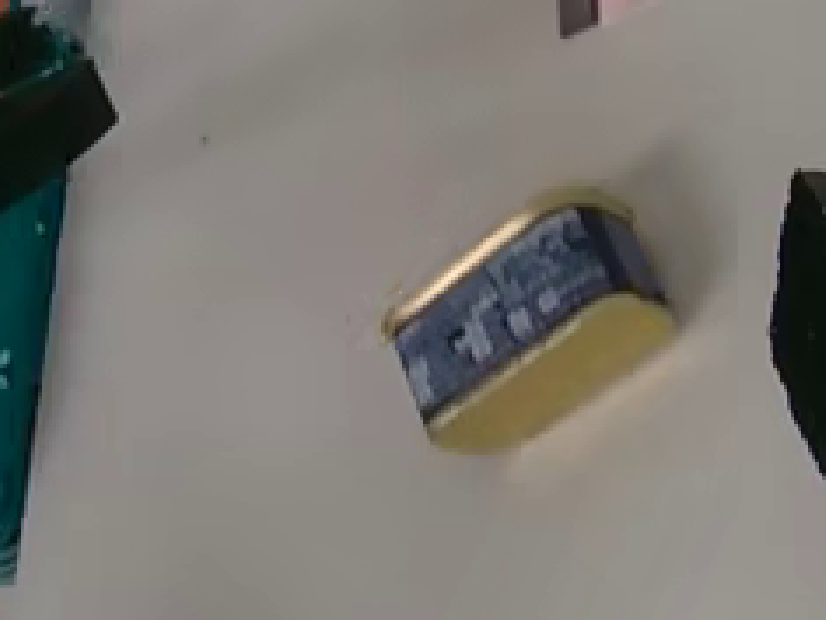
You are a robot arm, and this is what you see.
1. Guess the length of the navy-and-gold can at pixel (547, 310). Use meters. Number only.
0.097
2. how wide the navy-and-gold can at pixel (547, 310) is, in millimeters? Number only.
69
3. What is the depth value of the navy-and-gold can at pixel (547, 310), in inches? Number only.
18.5
